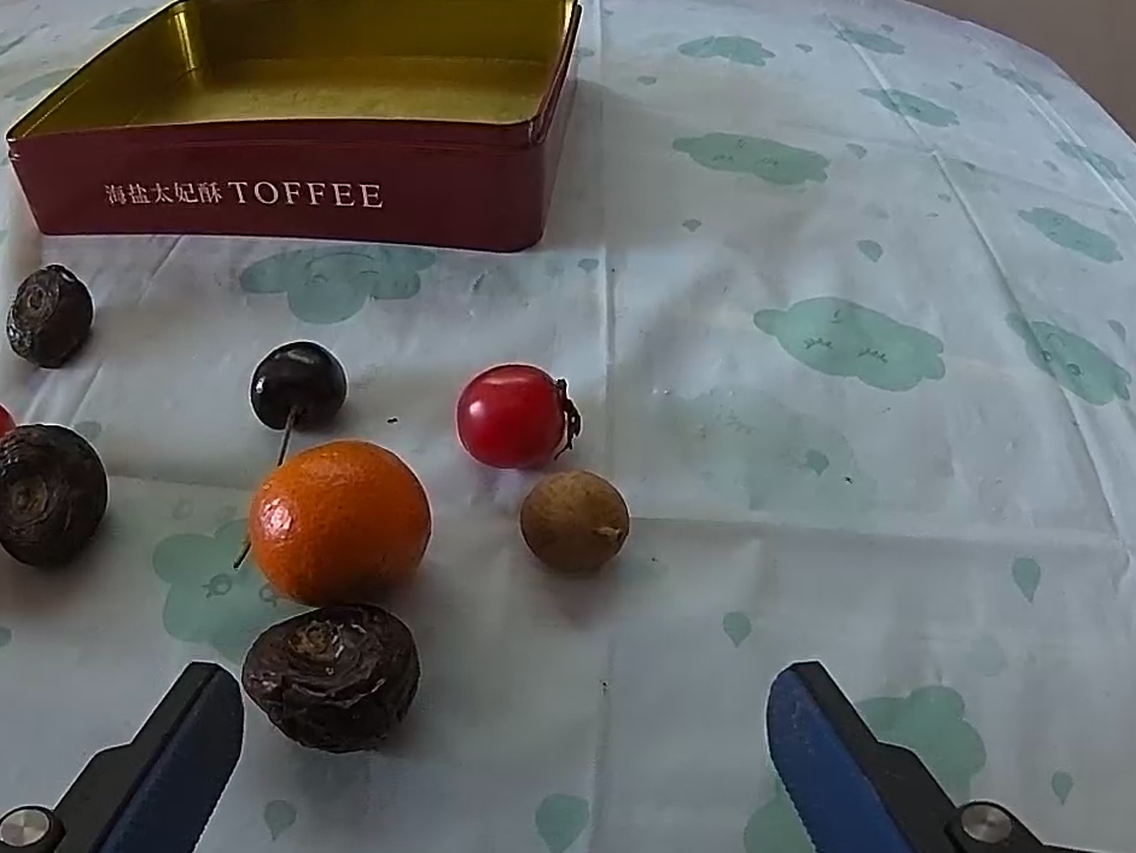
If the cherry at (297,387) rolls and bumps the tomato at (512,417), does the tomato at (512,417) get pushed right or left as the camera sees it?
Right.

Knock the cherry at (297,387) into the tomato at (512,417): which way does the tomato at (512,417) go on camera, right or left?
Right.

